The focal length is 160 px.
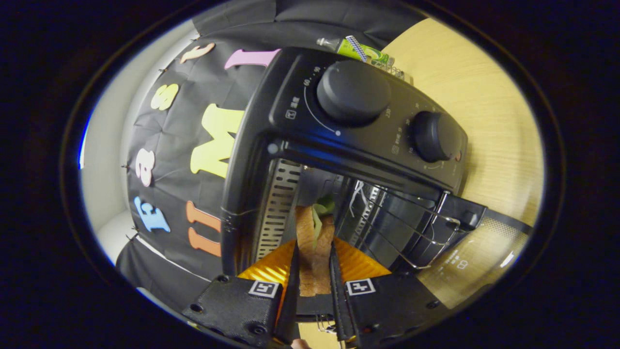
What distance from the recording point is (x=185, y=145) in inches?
20.35

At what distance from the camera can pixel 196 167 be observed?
0.53m

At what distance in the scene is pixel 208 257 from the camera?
558 mm

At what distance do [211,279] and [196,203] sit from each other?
1.635ft

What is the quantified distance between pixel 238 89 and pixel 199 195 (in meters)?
0.52

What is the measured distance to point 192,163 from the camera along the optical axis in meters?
0.53

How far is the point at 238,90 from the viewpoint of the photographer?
47.8 centimetres

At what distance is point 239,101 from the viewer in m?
0.49

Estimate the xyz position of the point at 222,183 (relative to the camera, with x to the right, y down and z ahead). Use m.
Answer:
(-0.343, 0.012, 0.526)

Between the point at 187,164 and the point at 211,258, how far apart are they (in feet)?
1.68

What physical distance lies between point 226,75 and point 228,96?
0.15 m

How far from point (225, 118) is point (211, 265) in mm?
781

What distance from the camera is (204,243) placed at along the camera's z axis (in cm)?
55.4

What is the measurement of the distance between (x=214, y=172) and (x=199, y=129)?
23.9cm

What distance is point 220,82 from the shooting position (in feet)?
1.54

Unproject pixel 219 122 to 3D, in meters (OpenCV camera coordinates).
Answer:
(-0.370, -0.262, 0.503)

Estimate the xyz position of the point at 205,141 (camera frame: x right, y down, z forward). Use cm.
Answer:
(-43.9, -18.3, 51.6)

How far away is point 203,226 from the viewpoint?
1.798ft
